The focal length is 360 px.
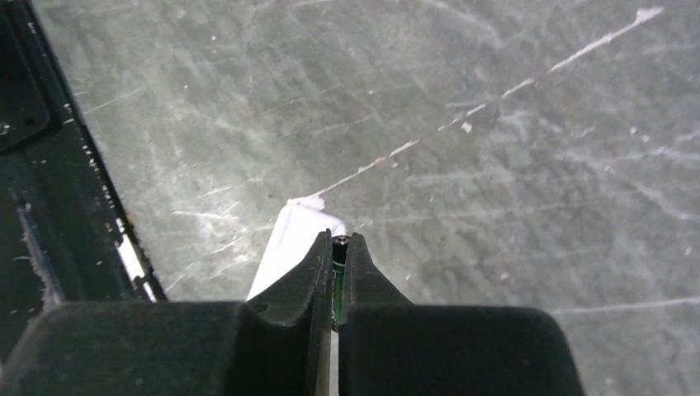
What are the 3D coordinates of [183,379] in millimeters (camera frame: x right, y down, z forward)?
(-14, 15, 29)

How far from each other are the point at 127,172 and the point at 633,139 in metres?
0.379

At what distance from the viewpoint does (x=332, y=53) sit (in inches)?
10.83

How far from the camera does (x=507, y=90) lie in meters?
0.267

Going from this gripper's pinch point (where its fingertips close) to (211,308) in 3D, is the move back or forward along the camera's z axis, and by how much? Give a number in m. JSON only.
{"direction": "back", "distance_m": 0.116}

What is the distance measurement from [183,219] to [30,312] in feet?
0.416

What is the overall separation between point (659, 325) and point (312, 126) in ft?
0.929

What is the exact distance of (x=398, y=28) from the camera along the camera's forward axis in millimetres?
276

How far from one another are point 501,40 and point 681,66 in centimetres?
13.4

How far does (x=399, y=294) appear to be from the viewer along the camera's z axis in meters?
0.084

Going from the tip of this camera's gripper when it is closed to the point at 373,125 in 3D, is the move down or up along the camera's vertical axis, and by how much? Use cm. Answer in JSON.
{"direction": "up", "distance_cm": 7.1}

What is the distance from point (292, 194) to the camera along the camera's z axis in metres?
0.265

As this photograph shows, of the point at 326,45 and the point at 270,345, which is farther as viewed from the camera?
the point at 326,45

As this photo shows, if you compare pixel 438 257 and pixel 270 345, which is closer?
pixel 270 345

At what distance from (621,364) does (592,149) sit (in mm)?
151

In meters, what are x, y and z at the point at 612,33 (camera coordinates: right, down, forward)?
(0.194, -0.124, 0.269)

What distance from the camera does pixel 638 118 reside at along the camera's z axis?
0.262 m

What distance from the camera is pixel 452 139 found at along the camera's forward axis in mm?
265

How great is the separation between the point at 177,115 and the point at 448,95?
0.208 m

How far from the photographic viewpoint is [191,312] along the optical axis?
1.29 inches

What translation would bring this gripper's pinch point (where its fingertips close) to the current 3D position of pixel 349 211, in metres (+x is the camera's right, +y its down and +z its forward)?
(0.001, -0.008, 0.113)

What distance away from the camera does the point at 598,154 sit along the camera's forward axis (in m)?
0.260

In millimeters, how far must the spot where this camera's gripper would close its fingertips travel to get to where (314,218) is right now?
98

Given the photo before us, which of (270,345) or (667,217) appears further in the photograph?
(667,217)

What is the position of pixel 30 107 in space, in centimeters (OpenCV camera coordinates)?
(-24.9, -6.8, 27.0)
